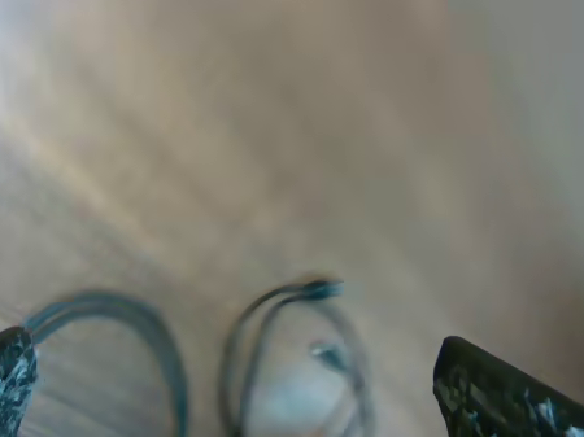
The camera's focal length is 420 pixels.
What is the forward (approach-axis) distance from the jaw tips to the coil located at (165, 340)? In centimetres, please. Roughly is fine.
Estimated 11 centimetres.
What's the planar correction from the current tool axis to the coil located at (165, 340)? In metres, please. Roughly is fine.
You'd move 0.04 metres left and 0.11 metres down.
